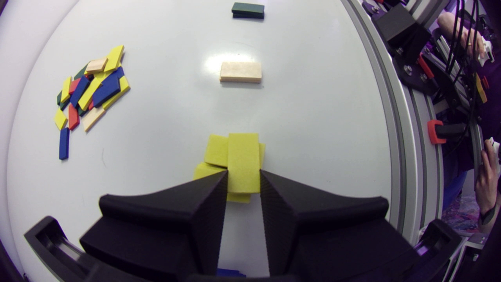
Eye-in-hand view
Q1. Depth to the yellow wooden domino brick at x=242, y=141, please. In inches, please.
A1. 5.6

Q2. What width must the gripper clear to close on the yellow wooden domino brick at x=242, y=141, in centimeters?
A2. 2.4

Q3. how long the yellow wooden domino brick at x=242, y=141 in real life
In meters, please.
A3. 0.047

